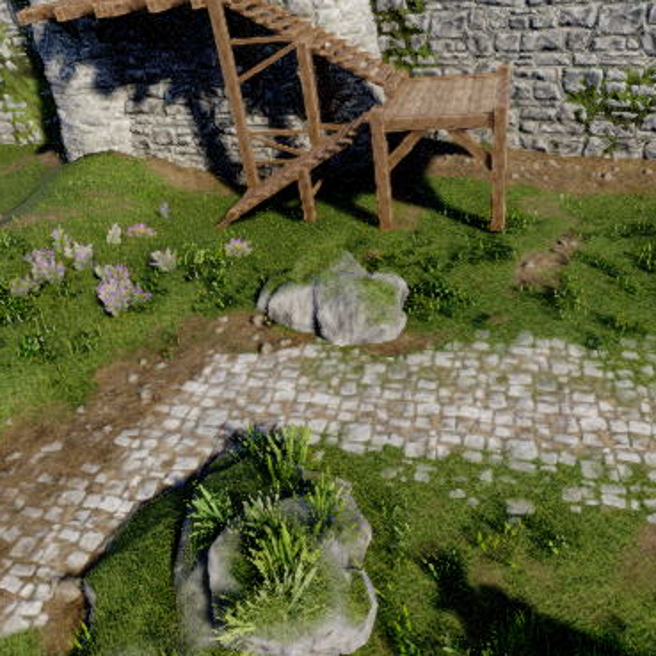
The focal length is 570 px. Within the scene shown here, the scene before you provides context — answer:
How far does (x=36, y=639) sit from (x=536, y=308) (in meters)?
10.3

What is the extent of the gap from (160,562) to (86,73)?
17.1m

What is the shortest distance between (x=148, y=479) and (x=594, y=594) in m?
6.99

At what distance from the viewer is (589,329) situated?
11.2 metres

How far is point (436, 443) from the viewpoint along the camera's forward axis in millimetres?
9727

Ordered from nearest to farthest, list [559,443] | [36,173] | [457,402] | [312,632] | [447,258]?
[312,632]
[559,443]
[457,402]
[447,258]
[36,173]

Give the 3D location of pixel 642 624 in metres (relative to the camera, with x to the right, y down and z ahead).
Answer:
(3.83, 3.56, 7.06)

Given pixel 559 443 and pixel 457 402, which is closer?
pixel 559 443

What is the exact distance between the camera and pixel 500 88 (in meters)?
14.4

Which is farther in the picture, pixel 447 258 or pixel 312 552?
pixel 447 258

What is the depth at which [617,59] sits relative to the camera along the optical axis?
50.0 ft

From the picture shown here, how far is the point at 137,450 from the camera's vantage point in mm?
10603

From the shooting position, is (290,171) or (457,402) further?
(290,171)

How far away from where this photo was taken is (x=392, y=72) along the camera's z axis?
16152 millimetres

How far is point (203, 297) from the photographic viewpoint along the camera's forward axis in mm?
14232

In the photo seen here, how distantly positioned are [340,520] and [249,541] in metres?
1.37

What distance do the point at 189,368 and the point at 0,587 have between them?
488cm

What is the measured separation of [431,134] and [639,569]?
51.2ft

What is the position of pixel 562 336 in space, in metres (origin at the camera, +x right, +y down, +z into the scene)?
(4.70, 0.14, 11.18)

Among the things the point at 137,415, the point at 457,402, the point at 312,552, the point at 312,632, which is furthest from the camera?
the point at 137,415

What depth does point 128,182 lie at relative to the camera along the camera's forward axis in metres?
18.9

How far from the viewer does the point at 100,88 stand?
19363 millimetres

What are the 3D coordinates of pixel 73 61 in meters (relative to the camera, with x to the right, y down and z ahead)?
(-8.47, -8.99, 18.74)
